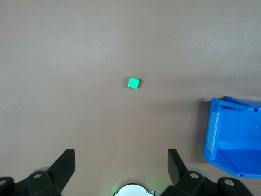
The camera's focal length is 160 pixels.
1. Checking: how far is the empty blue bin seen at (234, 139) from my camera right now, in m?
0.628 meters
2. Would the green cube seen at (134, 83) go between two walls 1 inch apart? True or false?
false
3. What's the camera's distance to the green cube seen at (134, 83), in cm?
57.3 centimeters
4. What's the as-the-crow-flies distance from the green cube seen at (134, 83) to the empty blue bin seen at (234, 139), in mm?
463 millimeters
